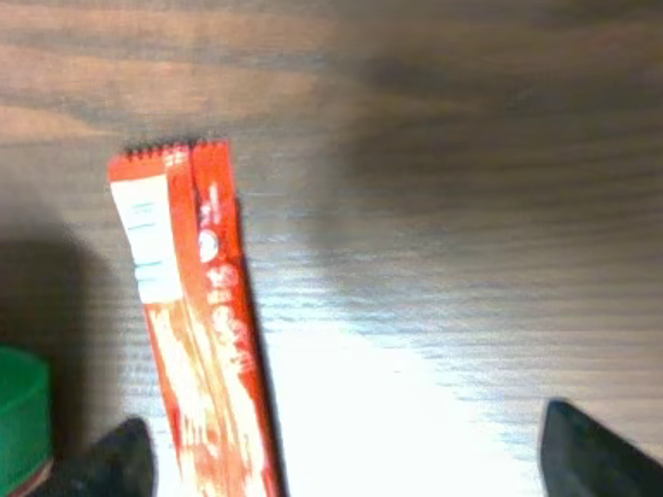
How far must the arm move sideways so the gripper is aligned with the sachet at pixel [202, 359]? Round it. Reply in plain English.
4 centimeters to the left, more or less.

What distance along the pointing axis separates the jaws from the sachet at pixel [202, 359]? Round it. Reply in plain English.
6 centimeters more.

